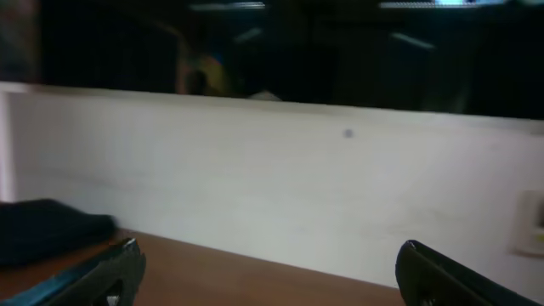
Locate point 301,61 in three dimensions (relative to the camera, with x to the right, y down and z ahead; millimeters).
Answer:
(73, -209, 637)

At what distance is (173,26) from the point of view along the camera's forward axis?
0.71 meters

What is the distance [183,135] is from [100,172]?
0.30 m

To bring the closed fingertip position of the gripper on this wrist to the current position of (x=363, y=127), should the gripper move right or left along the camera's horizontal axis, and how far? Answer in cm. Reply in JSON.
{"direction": "right", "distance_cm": 20.3}

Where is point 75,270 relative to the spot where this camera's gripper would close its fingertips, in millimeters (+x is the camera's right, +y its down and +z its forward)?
(-48, -6, -27)

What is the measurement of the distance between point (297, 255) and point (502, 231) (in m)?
0.43

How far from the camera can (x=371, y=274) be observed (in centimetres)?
62.7

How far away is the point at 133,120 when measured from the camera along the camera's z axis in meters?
0.75

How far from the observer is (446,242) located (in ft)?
1.90

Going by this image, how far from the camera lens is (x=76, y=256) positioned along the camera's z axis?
0.63m

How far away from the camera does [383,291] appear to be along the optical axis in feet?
1.96

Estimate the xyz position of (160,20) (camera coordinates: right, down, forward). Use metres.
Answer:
(-0.287, -0.345, 0.720)

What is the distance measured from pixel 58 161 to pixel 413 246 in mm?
1020

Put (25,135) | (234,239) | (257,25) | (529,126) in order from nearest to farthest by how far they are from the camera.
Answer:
(529,126) < (257,25) < (234,239) < (25,135)

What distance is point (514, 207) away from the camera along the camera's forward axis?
1.771ft

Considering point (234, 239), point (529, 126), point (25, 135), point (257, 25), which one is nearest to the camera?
point (529, 126)

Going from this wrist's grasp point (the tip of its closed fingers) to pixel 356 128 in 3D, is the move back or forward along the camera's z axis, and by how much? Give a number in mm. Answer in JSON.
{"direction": "forward", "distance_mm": 506}

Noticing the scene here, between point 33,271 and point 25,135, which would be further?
point 25,135

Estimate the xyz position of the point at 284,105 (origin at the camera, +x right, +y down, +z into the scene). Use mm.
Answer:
(34, -107, 638)

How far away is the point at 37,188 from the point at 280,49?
2.857ft

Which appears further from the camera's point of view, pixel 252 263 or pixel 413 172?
pixel 252 263

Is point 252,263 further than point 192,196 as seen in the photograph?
No

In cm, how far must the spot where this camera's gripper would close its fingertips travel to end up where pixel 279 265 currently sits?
62.0

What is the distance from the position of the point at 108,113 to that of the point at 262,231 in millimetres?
537

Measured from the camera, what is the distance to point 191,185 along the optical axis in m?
0.72

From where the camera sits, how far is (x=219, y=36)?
68.2 cm

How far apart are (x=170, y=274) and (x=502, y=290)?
63.9 cm
